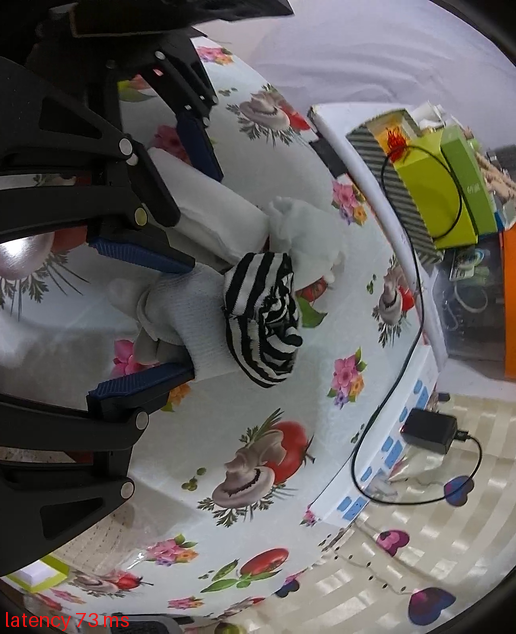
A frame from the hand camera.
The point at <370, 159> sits 0.239 meters from the camera.
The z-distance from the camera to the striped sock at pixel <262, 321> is 0.105 meters.
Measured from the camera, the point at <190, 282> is 0.116 meters away.
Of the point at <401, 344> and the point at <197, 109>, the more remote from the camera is the point at <401, 344>.
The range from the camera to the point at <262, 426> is 0.175 meters.
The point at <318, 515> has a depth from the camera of 0.186 meters.
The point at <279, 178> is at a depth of 0.186 meters.
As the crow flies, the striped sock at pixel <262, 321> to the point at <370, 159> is 0.287 meters.
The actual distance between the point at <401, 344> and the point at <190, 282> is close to 0.268 meters.
